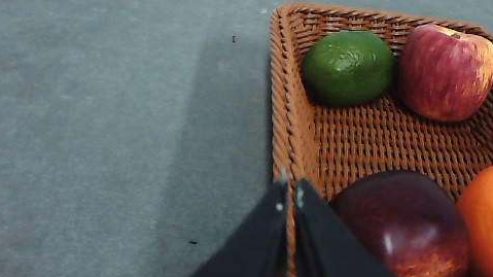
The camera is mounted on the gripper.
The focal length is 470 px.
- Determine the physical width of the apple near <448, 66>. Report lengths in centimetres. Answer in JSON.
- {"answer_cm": 6.8}
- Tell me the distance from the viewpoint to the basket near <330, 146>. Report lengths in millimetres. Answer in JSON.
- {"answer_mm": 327}
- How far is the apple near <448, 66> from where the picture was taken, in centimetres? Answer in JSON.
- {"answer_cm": 33.6}
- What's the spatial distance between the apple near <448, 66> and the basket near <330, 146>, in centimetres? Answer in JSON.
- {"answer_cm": 10.2}
